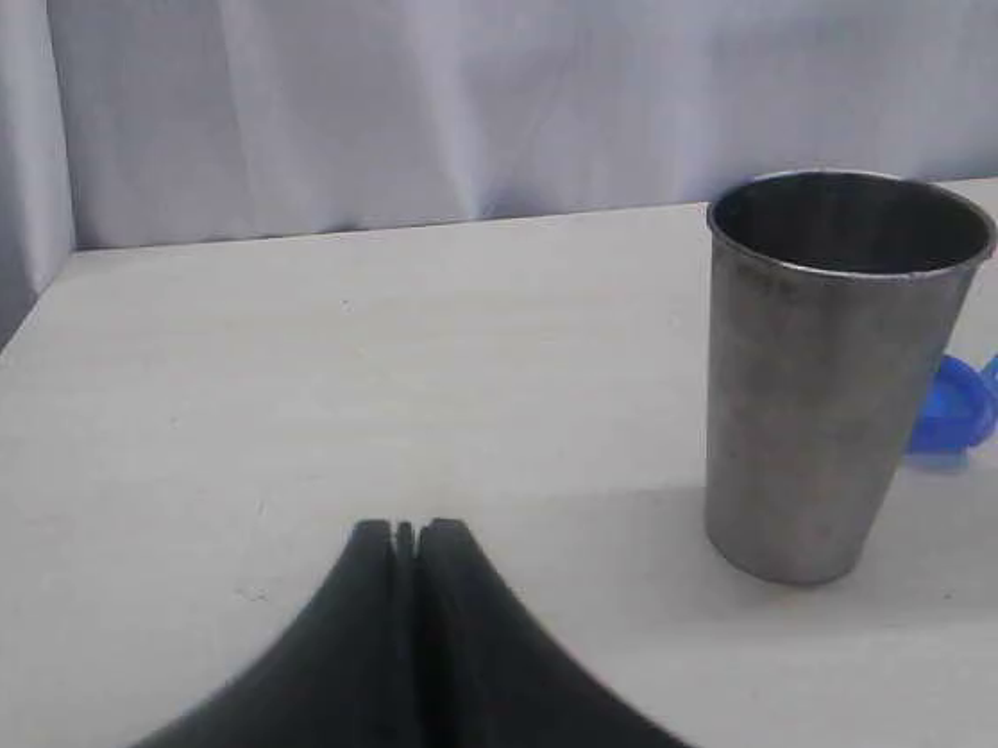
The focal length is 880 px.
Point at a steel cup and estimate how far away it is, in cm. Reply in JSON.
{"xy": [828, 367], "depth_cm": 28.7}
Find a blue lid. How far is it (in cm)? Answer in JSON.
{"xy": [954, 405], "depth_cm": 42.4}
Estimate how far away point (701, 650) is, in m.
0.322
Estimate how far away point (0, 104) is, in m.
0.585
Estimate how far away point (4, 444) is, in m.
0.478
